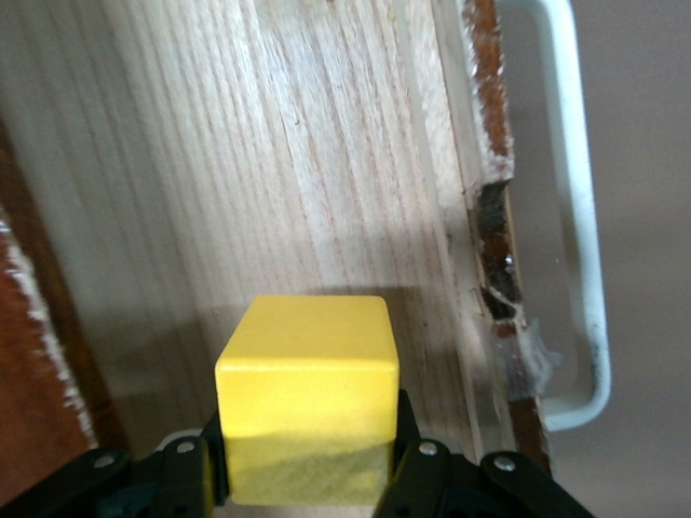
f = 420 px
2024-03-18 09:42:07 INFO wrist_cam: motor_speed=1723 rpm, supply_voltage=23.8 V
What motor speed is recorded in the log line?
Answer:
1723 rpm
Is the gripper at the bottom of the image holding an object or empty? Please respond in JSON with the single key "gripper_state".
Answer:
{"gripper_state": "holding an object"}
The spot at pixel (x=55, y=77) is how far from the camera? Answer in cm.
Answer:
Roughly 19.2 centimetres from the viewpoint.
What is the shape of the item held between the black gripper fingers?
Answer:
A cube-like block
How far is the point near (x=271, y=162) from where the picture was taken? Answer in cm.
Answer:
I'd say 19.2 centimetres.
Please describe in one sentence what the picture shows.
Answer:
A black gripper holds a yellow block above a pale wooden surface with reddish-brown edges, beside which a white looped handle is visible against a grey background.
